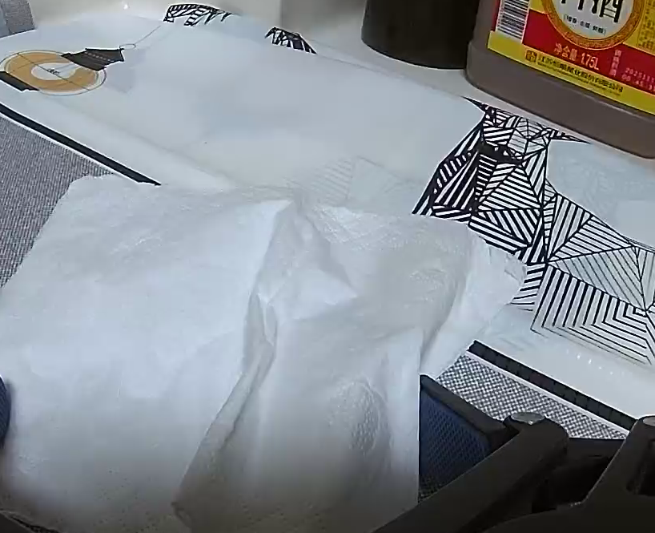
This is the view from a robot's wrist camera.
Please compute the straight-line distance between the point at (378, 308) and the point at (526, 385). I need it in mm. It's about 49mm.
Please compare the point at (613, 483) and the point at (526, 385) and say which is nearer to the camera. I'd say the point at (613, 483).
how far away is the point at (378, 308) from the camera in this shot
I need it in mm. The point at (378, 308) sits about 167mm away.
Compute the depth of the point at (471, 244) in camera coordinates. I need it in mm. 200mm.
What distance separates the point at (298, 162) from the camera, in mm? Depth: 239mm.
